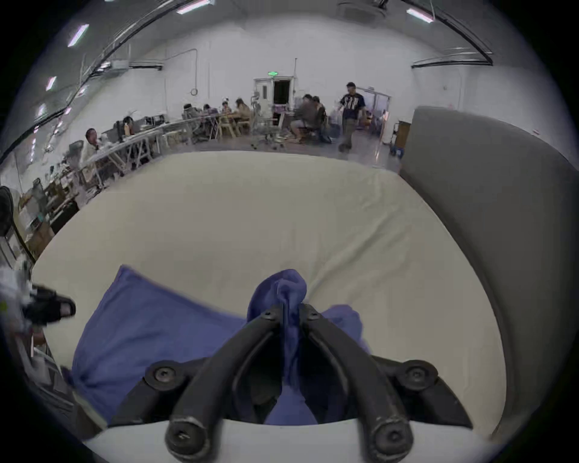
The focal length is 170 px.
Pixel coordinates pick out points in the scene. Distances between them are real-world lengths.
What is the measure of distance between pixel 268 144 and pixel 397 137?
12.325 feet

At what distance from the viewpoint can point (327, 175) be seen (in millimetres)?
819

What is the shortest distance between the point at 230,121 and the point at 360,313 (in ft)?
16.89

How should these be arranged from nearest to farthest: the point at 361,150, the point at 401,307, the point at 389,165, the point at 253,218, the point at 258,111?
1. the point at 401,307
2. the point at 253,218
3. the point at 258,111
4. the point at 389,165
5. the point at 361,150

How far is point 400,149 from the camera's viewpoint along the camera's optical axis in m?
4.03

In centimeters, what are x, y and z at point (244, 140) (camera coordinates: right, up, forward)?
(-118.8, 239.6, 398.5)

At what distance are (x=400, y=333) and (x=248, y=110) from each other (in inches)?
233.35

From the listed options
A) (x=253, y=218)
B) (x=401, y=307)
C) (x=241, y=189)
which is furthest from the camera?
(x=241, y=189)

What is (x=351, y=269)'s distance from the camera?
0.37 metres

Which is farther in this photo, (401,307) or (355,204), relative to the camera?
(355,204)

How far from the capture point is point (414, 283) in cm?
33.4

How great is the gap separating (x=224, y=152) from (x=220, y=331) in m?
1.23

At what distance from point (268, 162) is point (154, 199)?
0.65 metres

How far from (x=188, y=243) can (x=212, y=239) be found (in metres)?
0.07

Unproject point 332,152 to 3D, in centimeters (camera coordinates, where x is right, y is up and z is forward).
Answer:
(95.1, 173.0, 343.6)

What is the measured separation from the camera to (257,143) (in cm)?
323.5

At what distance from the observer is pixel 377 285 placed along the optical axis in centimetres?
33.3

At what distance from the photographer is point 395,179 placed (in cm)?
90.0

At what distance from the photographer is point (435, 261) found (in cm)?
38.8

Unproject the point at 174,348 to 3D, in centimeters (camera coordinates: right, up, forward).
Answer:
(-17.8, -18.1, 18.4)

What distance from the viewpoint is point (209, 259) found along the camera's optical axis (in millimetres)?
366

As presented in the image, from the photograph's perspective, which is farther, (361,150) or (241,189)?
(361,150)

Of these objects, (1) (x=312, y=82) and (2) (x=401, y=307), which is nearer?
(2) (x=401, y=307)
